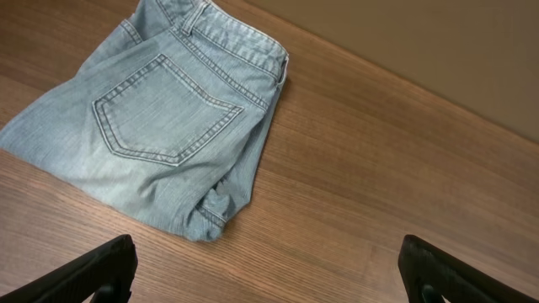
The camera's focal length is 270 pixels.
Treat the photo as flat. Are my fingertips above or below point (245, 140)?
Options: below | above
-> below
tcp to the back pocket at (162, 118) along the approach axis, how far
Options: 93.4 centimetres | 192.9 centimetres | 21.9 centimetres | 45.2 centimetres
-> 21.9 centimetres
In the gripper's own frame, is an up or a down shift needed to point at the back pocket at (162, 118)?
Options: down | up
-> down
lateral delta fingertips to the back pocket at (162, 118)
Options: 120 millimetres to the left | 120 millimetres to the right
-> 120 millimetres to the left
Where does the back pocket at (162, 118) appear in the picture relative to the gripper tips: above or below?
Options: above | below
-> above
